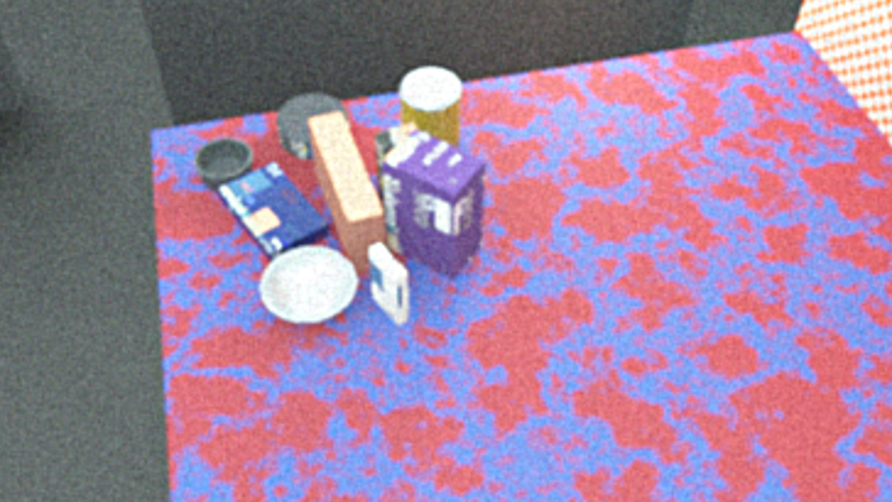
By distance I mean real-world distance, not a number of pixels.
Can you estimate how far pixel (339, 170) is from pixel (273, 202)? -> 10.1 cm
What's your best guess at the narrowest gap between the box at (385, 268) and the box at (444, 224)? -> 5.2 cm
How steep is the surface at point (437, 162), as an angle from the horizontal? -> 0 deg
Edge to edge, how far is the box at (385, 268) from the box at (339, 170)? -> 3.3 cm
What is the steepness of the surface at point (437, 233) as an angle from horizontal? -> 90 deg
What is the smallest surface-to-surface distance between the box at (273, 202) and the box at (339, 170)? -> 0.9 cm
